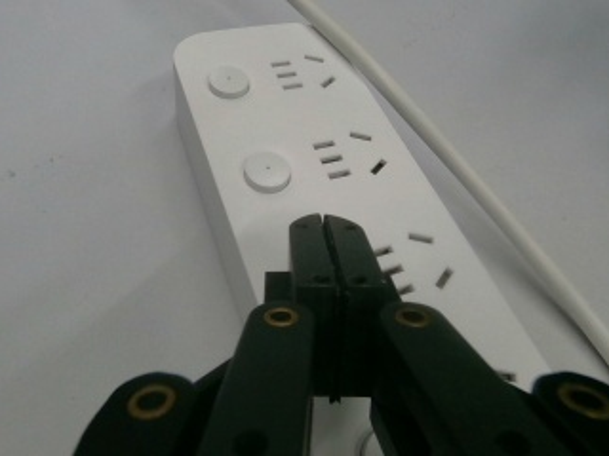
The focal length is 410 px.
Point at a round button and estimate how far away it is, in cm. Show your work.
Position in the image: (267, 170)
Opposite edges: (244, 172), (290, 172)
Size in pixels = 290 − 244 = 46 px
Real size ≈ 1.4 cm
Depth = focal length × real size / size in pixels = 410 × 1.4 / 46 = 12.5 cm
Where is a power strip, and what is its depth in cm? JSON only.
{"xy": [297, 152], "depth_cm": 13.5}
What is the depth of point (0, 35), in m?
0.189
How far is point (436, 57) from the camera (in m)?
0.220
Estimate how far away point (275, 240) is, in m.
0.117
